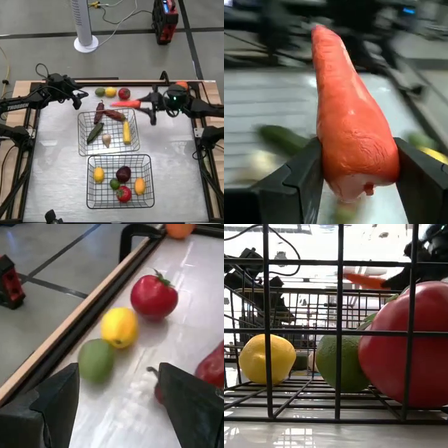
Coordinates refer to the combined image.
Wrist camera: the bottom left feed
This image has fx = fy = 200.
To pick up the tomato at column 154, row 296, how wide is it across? 67 millimetres
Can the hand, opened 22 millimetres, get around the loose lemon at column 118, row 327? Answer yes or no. no
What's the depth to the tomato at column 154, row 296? 280 millimetres
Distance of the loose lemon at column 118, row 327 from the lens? 260 millimetres
